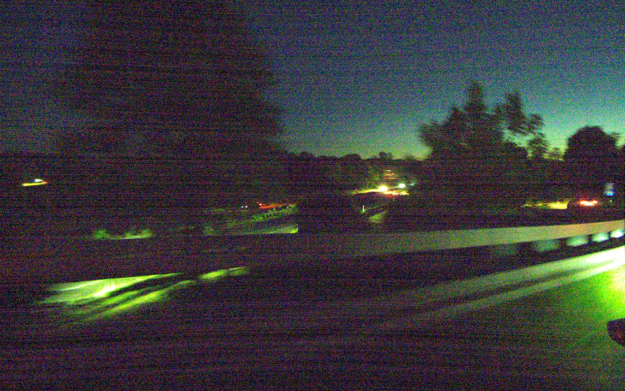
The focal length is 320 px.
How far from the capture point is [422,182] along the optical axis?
39.5 feet

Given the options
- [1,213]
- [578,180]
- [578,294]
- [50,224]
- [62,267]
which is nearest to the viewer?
[578,294]

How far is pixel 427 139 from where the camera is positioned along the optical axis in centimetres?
1262

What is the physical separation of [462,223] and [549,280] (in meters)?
7.85

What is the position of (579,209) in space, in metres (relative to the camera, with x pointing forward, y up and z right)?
(33.76, -1.15, 27.84)

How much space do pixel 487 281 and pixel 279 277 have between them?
359 centimetres

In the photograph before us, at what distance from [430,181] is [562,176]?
62.1m

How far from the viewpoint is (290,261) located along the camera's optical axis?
13.0m

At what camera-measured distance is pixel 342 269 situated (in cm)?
245

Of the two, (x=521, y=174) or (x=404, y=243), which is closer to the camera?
(x=521, y=174)

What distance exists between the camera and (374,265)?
2620mm

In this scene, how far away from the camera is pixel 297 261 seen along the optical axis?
12914mm

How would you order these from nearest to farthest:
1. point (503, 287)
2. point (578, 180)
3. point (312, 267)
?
point (312, 267)
point (503, 287)
point (578, 180)

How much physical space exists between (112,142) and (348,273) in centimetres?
919

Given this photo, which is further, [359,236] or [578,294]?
[359,236]

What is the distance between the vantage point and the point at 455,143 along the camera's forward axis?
461 inches

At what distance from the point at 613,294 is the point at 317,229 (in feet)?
59.5

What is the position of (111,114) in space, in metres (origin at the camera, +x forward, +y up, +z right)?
(10.61, 2.66, -6.72)

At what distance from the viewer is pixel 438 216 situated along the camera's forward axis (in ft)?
41.1

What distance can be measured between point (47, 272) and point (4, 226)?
1.23 meters

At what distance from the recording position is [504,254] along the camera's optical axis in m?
3.68

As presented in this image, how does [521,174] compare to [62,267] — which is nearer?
[62,267]

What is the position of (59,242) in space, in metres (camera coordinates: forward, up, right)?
(7.51, -1.01, -5.99)
